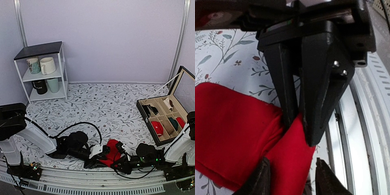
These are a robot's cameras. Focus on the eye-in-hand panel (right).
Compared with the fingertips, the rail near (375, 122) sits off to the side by 9.6 centimeters right.
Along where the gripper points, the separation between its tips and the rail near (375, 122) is 5.1 centimeters.
